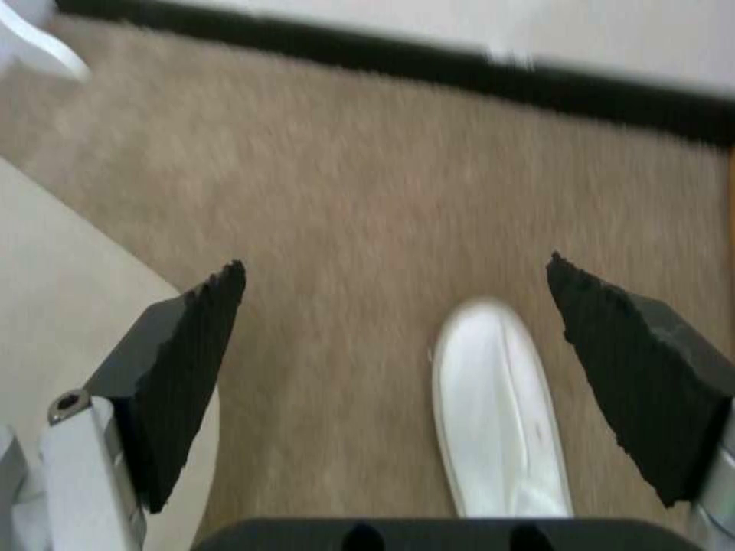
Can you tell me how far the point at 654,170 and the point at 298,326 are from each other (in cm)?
44.6

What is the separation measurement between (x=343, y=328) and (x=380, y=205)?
12.6 cm

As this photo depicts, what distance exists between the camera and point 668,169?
0.448 m

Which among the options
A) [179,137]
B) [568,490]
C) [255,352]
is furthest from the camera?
[179,137]

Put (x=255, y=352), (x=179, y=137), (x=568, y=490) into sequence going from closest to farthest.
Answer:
1. (x=568, y=490)
2. (x=255, y=352)
3. (x=179, y=137)

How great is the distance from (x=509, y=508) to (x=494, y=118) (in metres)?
0.356

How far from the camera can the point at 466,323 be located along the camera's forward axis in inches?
14.64

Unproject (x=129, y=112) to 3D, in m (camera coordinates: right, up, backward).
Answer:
(-0.366, 0.190, -0.565)

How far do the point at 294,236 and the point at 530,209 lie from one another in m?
0.286

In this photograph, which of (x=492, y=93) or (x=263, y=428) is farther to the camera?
(x=492, y=93)

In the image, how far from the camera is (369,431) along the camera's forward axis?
1.234ft

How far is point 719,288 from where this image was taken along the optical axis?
391 mm

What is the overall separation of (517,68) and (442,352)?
319 mm

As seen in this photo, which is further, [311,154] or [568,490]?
[311,154]

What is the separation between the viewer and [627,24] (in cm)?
41.9

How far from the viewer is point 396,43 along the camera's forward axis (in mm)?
515

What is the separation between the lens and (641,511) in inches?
12.79

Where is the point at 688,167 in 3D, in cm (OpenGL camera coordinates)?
(38.3, 10.0, -44.6)

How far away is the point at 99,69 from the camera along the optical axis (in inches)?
23.79

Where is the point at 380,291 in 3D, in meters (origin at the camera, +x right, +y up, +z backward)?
(0.013, -0.011, -0.424)

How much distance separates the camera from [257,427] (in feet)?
1.267

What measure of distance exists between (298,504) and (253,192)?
291mm

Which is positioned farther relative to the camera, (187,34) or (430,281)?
(187,34)
